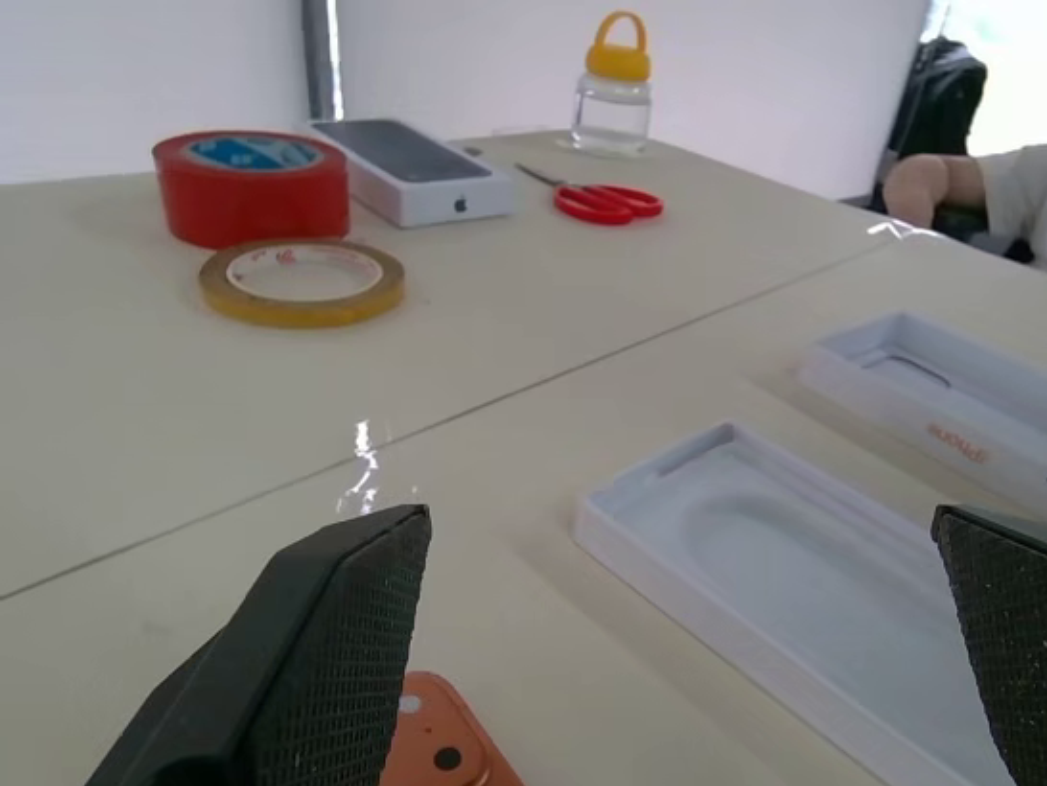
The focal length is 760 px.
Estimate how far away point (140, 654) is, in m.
0.213
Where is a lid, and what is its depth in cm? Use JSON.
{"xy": [616, 62], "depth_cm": 71.8}
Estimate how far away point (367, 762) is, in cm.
7.9
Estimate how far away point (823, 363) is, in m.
0.391
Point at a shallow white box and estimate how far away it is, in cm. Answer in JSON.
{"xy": [815, 589], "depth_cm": 27.2}
